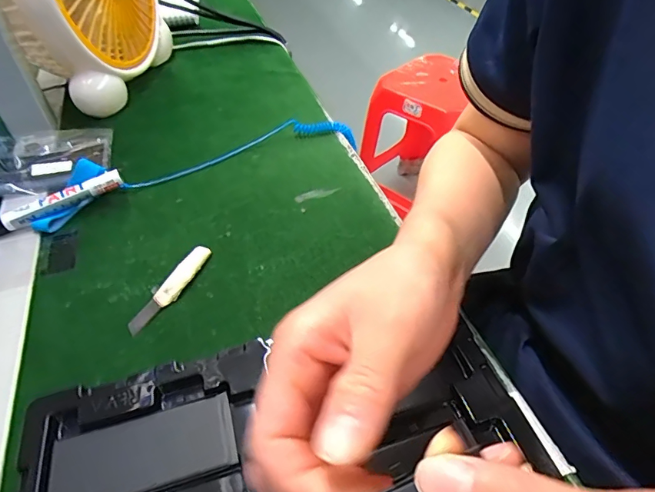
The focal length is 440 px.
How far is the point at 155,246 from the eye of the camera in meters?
0.371

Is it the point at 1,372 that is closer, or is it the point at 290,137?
the point at 1,372

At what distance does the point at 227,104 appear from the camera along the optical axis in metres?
0.535

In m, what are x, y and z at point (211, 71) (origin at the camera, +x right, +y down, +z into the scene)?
(-0.156, -0.237, 0.600)

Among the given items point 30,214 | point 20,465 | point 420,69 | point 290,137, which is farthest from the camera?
point 420,69

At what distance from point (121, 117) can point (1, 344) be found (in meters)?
0.306

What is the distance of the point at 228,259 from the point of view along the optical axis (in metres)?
0.359

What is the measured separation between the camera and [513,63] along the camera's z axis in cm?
27.6

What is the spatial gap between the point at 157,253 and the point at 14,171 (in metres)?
0.205

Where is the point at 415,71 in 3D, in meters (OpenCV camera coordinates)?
(0.237, -0.471, 1.196)

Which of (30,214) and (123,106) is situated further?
(123,106)

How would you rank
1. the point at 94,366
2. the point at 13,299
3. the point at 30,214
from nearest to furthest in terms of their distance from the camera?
the point at 94,366 < the point at 13,299 < the point at 30,214

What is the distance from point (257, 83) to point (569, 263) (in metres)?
0.441

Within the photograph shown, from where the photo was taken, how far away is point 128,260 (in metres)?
0.359

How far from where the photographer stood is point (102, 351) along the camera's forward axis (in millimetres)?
298

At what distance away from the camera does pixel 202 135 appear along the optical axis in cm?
49.4

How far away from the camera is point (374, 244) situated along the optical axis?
36.4 centimetres

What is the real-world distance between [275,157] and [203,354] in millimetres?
234

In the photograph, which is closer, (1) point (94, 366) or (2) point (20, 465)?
(2) point (20, 465)

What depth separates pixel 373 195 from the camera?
0.411 metres

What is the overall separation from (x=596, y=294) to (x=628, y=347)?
0.030 meters

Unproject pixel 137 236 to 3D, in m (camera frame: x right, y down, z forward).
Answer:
(-0.162, -0.008, 0.380)

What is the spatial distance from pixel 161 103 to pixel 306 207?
276mm
